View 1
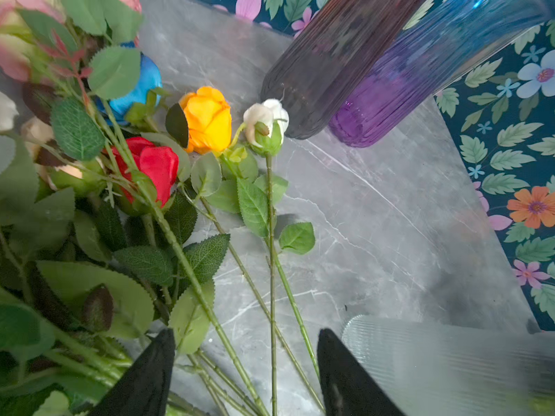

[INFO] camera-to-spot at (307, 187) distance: 31.9 cm.
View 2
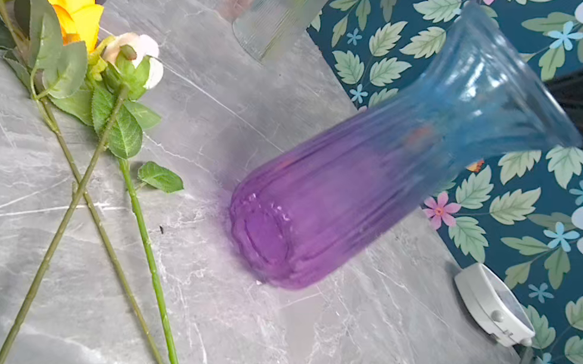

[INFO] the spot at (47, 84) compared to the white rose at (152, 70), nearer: The spot at (47, 84).
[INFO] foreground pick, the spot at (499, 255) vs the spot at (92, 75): The spot at (92, 75).
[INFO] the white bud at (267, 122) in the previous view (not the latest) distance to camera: 23.4 cm.
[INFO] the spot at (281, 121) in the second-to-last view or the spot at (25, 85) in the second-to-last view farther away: The spot at (281, 121) in the second-to-last view.
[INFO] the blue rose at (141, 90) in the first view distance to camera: 18.0 cm.
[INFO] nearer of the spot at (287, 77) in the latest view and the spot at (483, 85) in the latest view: The spot at (483, 85) in the latest view.
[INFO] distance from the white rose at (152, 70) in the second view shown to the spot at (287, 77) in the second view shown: 32.4 cm.
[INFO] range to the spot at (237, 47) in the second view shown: 56.1 cm.
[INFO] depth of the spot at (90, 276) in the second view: 23.3 cm.
